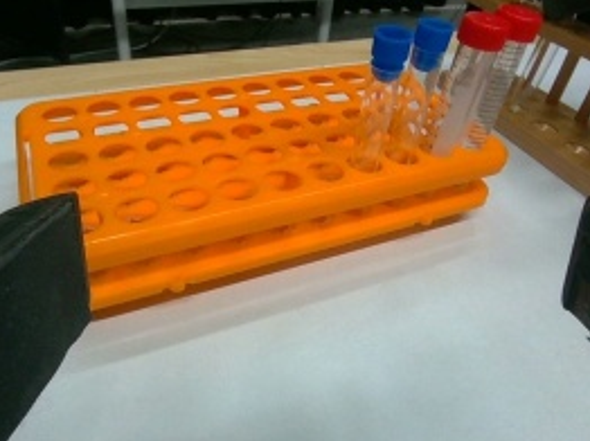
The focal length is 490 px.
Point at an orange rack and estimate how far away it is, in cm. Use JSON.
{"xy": [215, 181], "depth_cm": 22.3}
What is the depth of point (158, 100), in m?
0.281
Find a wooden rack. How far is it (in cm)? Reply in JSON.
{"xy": [588, 154], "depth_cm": 33.9}
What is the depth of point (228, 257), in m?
0.224
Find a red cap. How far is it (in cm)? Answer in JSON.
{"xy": [483, 30], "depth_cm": 20.9}
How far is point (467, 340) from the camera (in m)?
0.224
